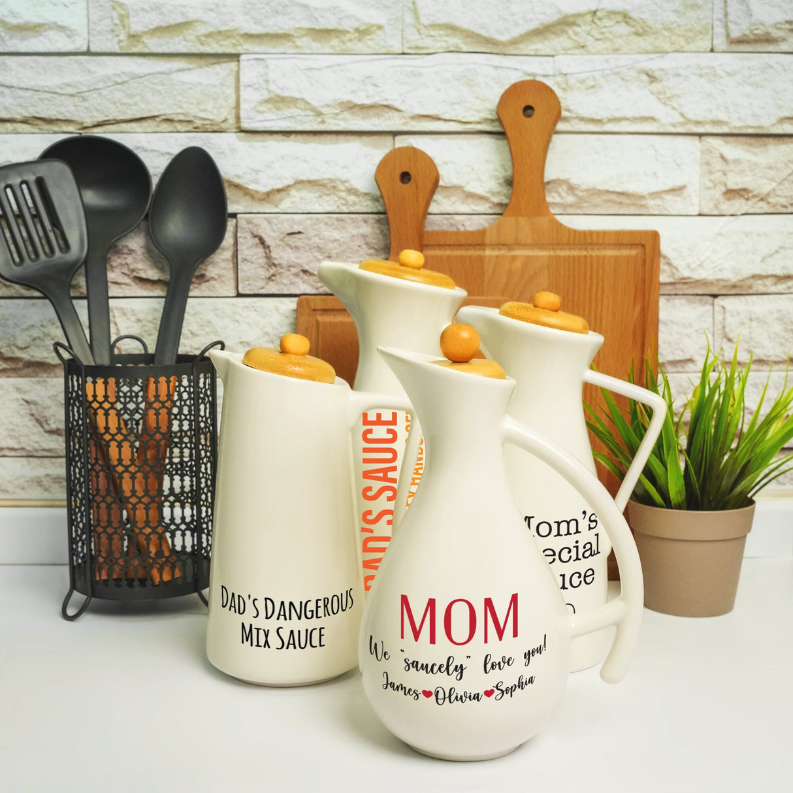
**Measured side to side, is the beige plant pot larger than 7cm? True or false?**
True.

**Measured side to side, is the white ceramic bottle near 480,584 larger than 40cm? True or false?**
False.

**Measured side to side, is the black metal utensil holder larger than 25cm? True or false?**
False.

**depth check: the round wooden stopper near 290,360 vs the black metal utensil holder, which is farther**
The black metal utensil holder.

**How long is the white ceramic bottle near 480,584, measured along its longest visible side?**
21.5cm.

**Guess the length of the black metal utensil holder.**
18.6cm.

